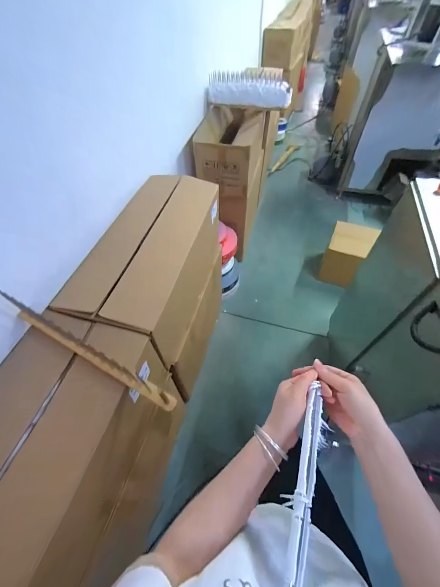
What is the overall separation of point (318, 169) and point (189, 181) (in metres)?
1.83

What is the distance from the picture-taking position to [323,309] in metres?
1.61

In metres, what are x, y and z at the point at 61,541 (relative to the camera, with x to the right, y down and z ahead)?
(-0.300, 0.469, 0.457)

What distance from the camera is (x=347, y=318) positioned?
120.8 centimetres

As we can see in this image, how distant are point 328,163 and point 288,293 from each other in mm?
1347

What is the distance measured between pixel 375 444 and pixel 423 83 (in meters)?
2.37

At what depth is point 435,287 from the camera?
0.60 meters

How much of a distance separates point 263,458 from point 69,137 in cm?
109.6

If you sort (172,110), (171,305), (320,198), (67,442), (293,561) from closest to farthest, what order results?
(293,561) → (67,442) → (171,305) → (172,110) → (320,198)

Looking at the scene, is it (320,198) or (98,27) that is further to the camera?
(320,198)

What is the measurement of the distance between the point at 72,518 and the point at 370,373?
901mm

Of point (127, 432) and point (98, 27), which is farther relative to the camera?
point (98, 27)

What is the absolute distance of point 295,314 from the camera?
1649 mm

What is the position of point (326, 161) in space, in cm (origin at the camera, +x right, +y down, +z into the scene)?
(95.9, -119.4, 226.5)

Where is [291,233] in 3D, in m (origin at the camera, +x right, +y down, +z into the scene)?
(0.620, -0.520, 2.164)

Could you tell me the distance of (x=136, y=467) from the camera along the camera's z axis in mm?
721

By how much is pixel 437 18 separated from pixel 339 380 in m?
2.23

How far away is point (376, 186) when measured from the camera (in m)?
2.10

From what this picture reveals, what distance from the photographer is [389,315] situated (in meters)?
0.99

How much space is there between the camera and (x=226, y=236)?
1514mm

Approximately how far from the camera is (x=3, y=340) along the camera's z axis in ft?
1.95

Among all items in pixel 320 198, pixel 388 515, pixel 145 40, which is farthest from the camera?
pixel 320 198

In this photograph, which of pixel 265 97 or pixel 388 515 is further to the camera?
pixel 265 97
